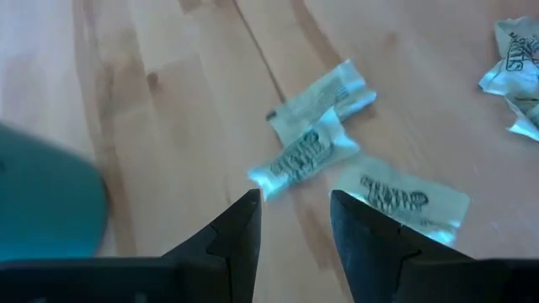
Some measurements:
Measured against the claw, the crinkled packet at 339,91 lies right.
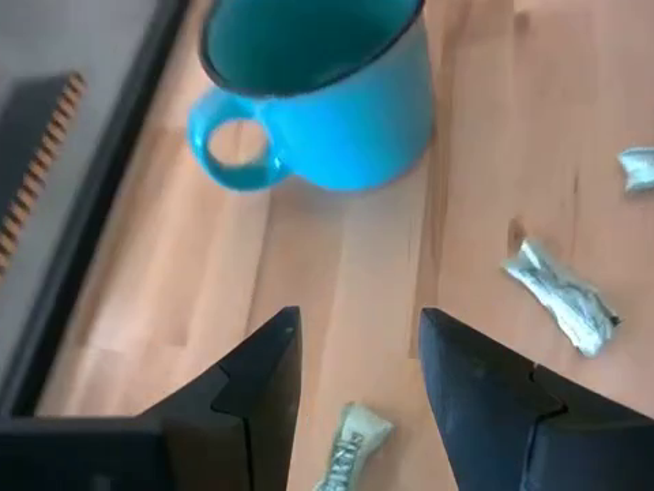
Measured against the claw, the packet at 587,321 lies right.
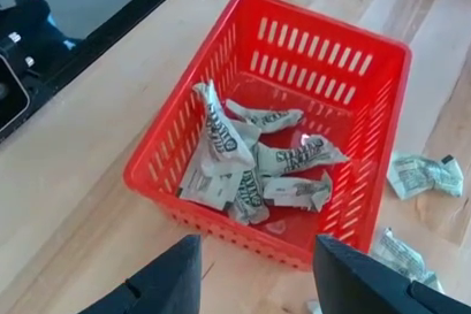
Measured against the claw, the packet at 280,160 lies right.
